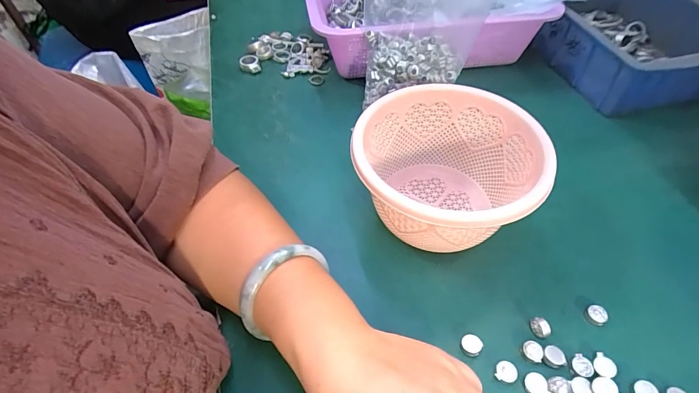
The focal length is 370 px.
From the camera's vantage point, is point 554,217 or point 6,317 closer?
point 6,317

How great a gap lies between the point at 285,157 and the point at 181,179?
161 mm

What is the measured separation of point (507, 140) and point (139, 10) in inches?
36.79

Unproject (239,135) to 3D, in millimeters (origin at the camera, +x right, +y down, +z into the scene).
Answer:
(-124, -69, 420)

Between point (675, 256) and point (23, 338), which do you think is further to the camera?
point (675, 256)

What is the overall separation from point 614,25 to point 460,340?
21.31 inches

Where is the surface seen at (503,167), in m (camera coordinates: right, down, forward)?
(0.138, -0.026, 0.334)

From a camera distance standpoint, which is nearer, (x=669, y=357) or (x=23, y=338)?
(x=23, y=338)

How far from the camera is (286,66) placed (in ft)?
1.66

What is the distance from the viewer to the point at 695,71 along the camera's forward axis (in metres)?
0.39

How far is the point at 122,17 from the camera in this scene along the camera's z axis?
893 millimetres

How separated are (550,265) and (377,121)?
7.50 inches

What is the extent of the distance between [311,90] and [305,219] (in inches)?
7.79

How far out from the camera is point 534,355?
263mm

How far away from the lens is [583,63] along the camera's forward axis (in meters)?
0.45

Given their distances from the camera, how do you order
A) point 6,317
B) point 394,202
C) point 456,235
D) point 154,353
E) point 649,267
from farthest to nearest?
1. point 649,267
2. point 456,235
3. point 394,202
4. point 154,353
5. point 6,317

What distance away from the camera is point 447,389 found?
19.2 cm

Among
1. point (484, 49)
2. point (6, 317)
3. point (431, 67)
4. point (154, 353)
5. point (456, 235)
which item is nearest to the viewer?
point (6, 317)

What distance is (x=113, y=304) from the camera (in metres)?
0.17

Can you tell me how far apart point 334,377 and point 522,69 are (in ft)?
1.62

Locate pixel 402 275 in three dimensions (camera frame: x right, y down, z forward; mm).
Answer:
(44, 66, 310)

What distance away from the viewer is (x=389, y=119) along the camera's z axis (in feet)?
1.09

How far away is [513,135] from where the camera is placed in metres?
0.32
